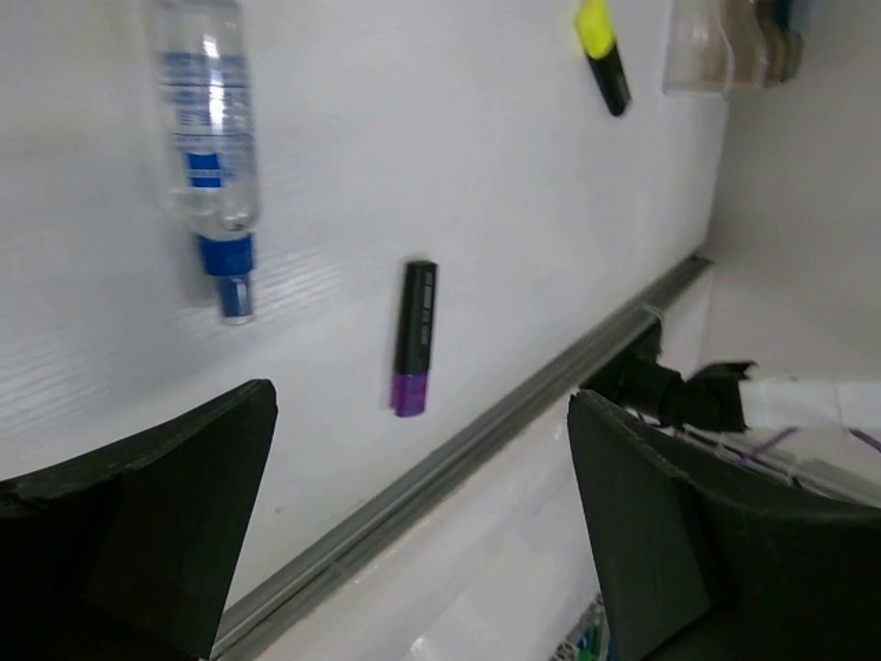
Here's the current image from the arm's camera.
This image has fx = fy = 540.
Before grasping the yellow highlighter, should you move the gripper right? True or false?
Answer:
true
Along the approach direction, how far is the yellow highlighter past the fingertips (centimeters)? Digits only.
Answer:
34.4
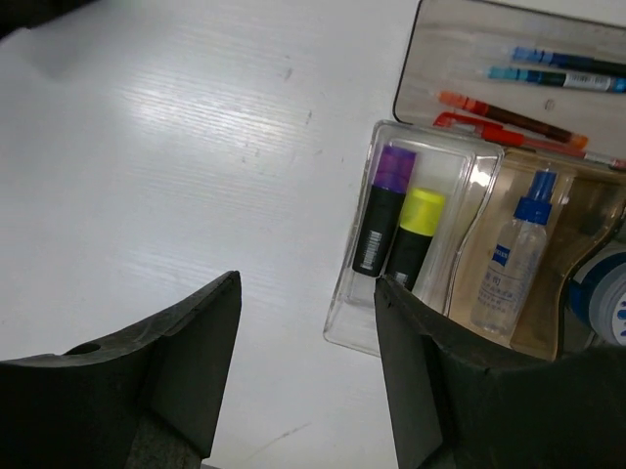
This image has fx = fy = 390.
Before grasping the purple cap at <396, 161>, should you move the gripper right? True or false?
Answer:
true
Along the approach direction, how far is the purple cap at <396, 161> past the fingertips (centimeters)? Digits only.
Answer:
14.7
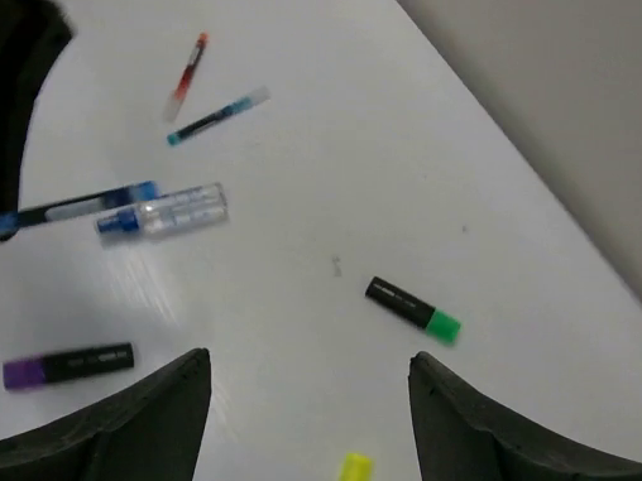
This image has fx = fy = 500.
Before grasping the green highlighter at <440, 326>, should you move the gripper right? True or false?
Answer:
true
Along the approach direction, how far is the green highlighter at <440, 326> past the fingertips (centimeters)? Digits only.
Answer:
22.8
